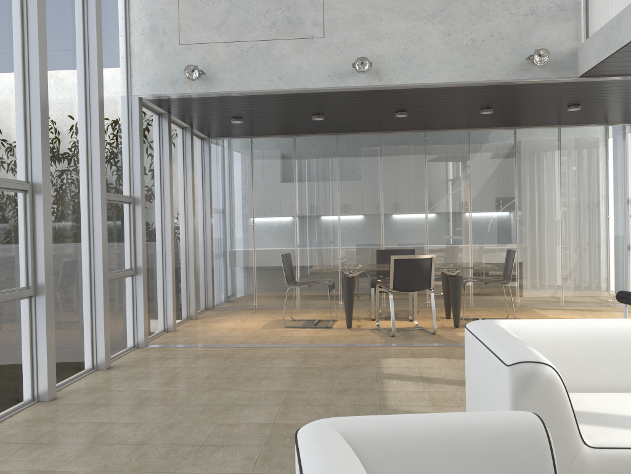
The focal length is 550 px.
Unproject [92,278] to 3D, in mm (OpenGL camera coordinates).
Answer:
(-2020, -376, -4942)

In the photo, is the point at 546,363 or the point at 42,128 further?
the point at 42,128

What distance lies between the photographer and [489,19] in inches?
218

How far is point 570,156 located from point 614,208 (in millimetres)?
1005

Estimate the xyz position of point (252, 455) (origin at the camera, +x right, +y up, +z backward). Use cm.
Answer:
(-34, -120, -299)

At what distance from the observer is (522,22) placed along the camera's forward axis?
217 inches

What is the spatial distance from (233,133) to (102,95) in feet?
10.8

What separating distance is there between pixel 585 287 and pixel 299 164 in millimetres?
4683

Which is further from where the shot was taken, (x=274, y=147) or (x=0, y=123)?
(x=274, y=147)

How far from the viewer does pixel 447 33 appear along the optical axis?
557 cm

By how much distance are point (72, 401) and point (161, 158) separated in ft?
11.4

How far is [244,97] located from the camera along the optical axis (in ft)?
19.7

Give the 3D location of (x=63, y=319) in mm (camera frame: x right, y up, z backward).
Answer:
(-2069, -674, -4480)

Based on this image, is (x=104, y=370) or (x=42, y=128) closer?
(x=42, y=128)

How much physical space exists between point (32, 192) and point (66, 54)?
1342mm

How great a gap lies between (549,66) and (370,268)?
2920 mm

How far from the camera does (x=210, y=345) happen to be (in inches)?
230

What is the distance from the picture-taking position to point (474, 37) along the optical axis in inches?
218

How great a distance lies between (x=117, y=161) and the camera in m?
5.55

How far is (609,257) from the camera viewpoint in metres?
8.10

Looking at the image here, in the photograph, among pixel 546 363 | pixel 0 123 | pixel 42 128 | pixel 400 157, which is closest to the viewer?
pixel 546 363

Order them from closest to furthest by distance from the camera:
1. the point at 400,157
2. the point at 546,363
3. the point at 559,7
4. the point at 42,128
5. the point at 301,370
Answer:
the point at 546,363, the point at 42,128, the point at 301,370, the point at 559,7, the point at 400,157

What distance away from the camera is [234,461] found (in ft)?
9.60
